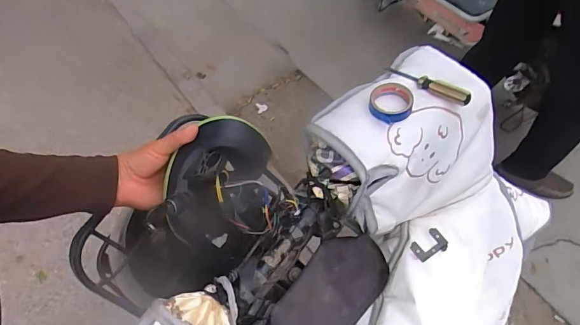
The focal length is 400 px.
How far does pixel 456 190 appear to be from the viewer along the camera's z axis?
1.814ft

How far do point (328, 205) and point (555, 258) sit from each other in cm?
117.8

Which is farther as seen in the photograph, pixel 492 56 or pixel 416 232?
pixel 492 56

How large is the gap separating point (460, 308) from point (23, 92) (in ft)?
6.341

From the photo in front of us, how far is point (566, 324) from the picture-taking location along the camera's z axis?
1215mm

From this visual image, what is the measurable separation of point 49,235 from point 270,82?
3.518 feet

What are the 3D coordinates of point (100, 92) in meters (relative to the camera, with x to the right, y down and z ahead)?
(-0.816, -0.302, 1.719)

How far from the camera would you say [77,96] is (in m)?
1.684

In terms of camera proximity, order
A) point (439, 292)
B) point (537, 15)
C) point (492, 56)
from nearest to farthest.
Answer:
point (439, 292)
point (537, 15)
point (492, 56)

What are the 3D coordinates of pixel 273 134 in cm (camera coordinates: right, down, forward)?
(-7.4, -12.4, 174.9)

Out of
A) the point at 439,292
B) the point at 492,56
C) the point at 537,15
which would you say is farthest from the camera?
the point at 492,56

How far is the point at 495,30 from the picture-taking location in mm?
1334

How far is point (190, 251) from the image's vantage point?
781 mm

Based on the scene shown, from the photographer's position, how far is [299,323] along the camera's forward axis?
503 mm

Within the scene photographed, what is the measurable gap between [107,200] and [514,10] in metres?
1.330

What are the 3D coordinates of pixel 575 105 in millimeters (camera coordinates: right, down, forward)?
(894, -180, 1252)

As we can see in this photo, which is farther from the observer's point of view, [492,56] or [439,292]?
[492,56]

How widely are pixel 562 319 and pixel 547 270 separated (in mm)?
150

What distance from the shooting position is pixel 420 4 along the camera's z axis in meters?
1.768

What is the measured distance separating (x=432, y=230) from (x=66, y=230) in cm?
134.5

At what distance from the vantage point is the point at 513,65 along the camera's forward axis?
1436mm

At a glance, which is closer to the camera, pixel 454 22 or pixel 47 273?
pixel 47 273

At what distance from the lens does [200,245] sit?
2.568ft
